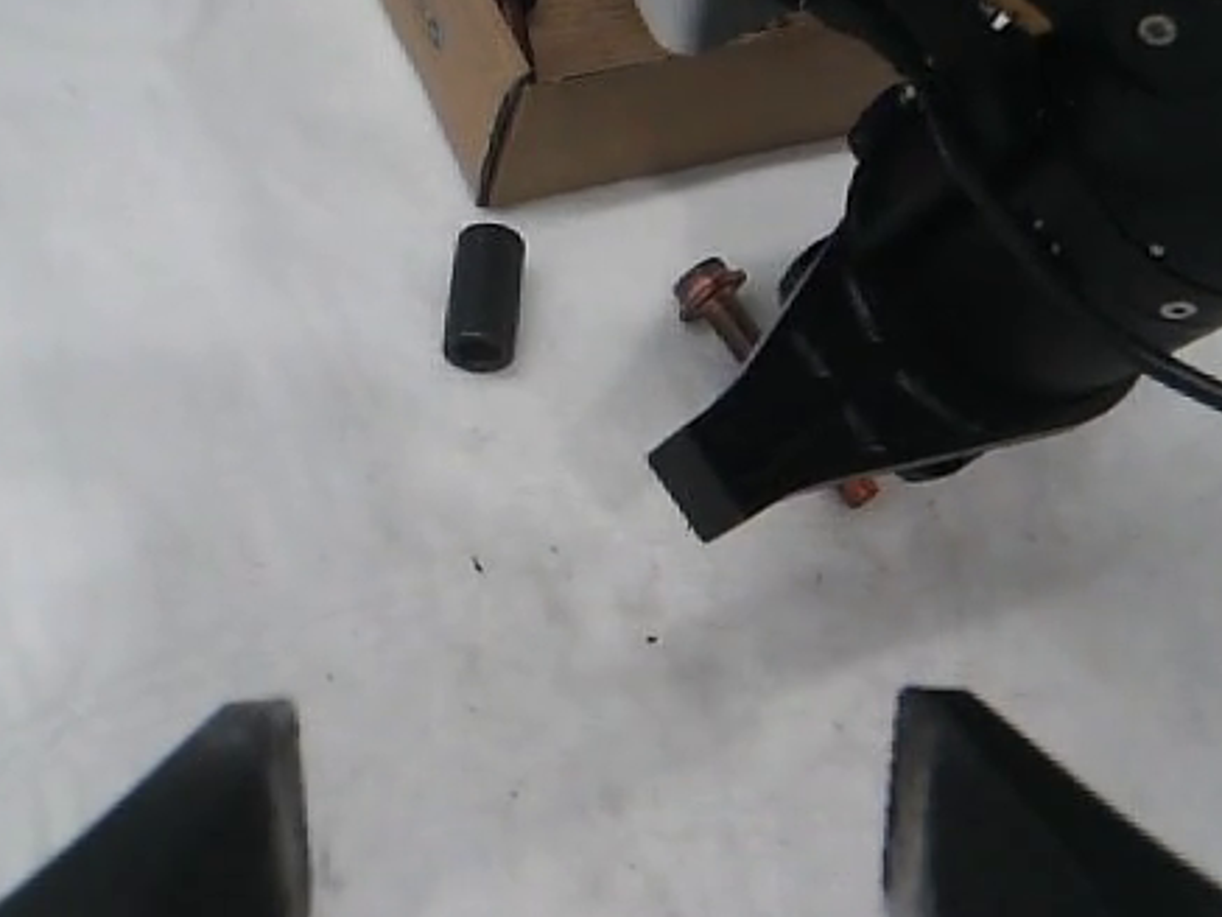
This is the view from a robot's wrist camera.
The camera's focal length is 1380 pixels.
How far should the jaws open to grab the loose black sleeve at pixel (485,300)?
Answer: 0.018 metres
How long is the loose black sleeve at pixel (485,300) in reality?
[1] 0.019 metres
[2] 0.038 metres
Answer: [2]
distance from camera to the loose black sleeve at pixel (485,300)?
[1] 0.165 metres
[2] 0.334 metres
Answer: [2]
